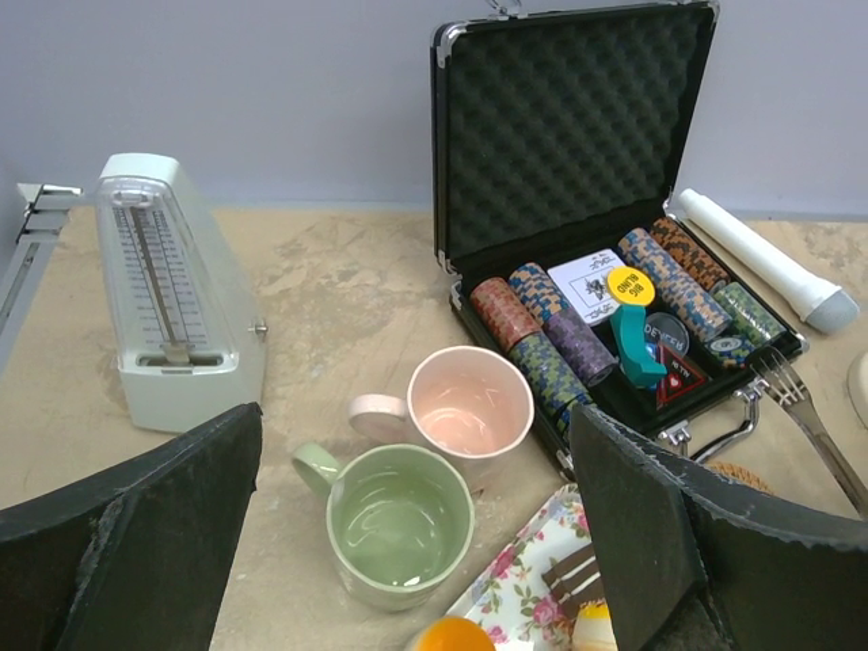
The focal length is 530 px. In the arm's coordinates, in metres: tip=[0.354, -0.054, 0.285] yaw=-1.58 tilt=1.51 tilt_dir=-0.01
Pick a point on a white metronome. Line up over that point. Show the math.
White metronome: at (191, 328)
Going straight down, the gripper lands at: (380, 594)
Error right in the picture ≈ -0.139 m
Error up in the picture ≈ 0.148 m
Picture right, in the arm's axes = (cos(yaw), sin(yaw)) = (cos(-1.58), sin(-1.58)) = (-0.009, -1.000)
Picture up, in the arm's axes = (-sin(yaw), cos(yaw)) = (1.000, -0.009)
Move = error right · picture right + error up · picture up = -0.139 · (-0.009, -1.000) + 0.148 · (1.000, -0.009) = (0.149, 0.138) m
Target = tip + move = (0.354, -0.054) + (0.149, 0.138) = (0.503, 0.084) m
Length of the move = √(0.149² + 0.138²) = 0.203 m
Lined up already (within 0.02 m)? 0.203 ≥ 0.02, so no
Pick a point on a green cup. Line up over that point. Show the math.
Green cup: at (399, 507)
Going straight down, the gripper lands at: (380, 594)
Error right in the picture ≈ 0.010 m
Error up in the picture ≈ 0.065 m
Picture right, in the arm's axes = (cos(yaw), sin(yaw)) = (cos(-1.58), sin(-1.58)) = (-0.009, -1.000)
Picture up, in the arm's axes = (-sin(yaw), cos(yaw)) = (1.000, -0.009)
Move = error right · picture right + error up · picture up = 0.010 · (-0.009, -1.000) + 0.065 · (1.000, -0.009) = (0.065, -0.011) m
Target = tip + move = (0.354, -0.054) + (0.065, -0.011) = (0.419, -0.065) m
Length of the move = √(0.065² + (-0.011)²) = 0.066 m
Lined up already (within 0.02 m)? 0.066 ≥ 0.02, so no
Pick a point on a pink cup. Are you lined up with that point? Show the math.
Pink cup: at (465, 407)
Going straight down, the gripper lands at: (380, 594)
Error right in the picture ≈ 0.060 m
Error up in the picture ≈ 0.148 m
Picture right, in the arm's axes = (cos(yaw), sin(yaw)) = (cos(-1.58), sin(-1.58)) = (-0.009, -1.000)
Picture up, in the arm's axes = (-sin(yaw), cos(yaw)) = (1.000, -0.009)
Move = error right · picture right + error up · picture up = 0.060 · (-0.009, -1.000) + 0.148 · (1.000, -0.009) = (0.147, -0.061) m
Target = tip + move = (0.354, -0.054) + (0.147, -0.061) = (0.501, -0.115) m
Length of the move = √(0.147² + (-0.061)²) = 0.159 m
Lined up (within 0.02 m)? 0.159 ≥ 0.02, so no
